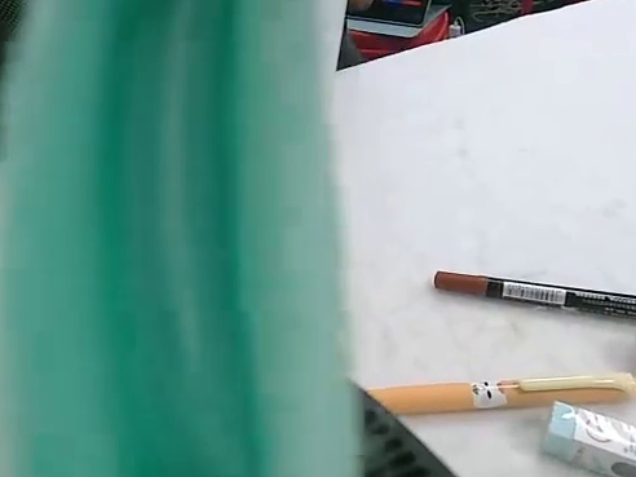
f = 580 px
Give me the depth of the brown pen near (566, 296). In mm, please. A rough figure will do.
278 mm
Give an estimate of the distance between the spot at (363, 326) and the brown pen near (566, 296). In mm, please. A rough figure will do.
94 mm
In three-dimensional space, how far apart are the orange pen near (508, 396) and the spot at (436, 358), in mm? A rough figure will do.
36 mm
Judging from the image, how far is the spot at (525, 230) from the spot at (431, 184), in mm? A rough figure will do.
68 mm
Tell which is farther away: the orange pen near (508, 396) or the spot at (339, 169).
the spot at (339, 169)
